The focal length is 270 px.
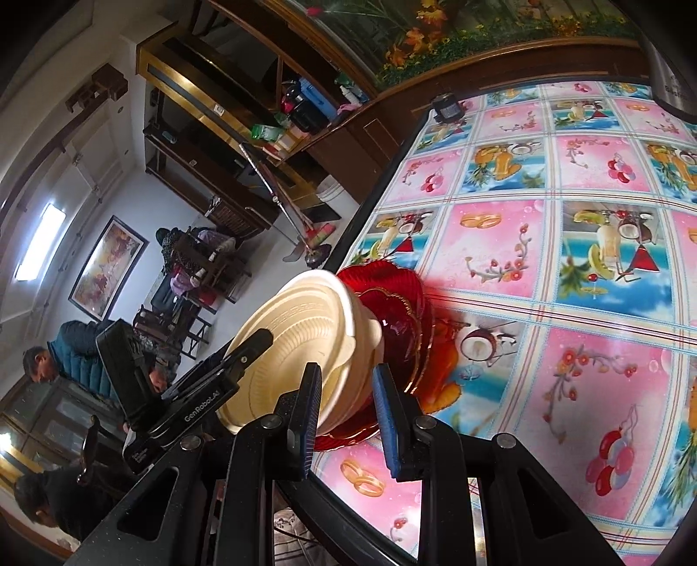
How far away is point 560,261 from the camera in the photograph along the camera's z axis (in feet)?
0.61

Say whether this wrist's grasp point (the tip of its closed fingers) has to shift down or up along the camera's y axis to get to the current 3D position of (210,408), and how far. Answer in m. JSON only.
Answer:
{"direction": "down", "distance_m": 0.041}

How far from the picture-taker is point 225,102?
4.973 feet

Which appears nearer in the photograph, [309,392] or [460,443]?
[460,443]

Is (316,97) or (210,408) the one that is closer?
(210,408)

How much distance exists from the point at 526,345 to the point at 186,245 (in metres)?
3.19

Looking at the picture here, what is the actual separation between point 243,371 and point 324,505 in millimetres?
156

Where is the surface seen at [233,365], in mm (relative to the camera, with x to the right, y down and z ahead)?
(-89, 51, 197)

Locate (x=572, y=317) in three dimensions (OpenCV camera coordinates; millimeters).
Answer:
(185, 13, 158)

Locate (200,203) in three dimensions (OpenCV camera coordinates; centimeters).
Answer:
(-248.7, -168.7, 391.8)

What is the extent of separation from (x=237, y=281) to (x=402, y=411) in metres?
3.50

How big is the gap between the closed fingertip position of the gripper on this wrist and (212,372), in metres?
0.12

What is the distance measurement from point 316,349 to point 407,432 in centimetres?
18.9

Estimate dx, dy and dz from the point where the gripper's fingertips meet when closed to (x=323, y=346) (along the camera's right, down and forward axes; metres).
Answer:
(-0.021, 0.007, 0.120)

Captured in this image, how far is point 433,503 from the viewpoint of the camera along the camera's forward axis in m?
0.04

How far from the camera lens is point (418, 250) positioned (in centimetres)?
32.3

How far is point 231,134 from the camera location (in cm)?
180.3

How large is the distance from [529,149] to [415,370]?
13.71 inches

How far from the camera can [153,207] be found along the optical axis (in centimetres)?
372.4

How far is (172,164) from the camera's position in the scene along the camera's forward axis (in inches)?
135.50

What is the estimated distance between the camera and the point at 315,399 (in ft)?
0.32

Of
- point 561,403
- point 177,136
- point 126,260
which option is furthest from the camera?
point 126,260

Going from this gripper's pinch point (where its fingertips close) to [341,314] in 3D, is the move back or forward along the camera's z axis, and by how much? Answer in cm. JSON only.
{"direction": "forward", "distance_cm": 5.7}

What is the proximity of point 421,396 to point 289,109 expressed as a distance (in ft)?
6.76

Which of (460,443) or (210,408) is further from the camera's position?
(210,408)

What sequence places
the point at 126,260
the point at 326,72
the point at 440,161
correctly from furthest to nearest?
1. the point at 126,260
2. the point at 326,72
3. the point at 440,161

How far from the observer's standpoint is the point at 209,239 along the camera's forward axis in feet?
10.06
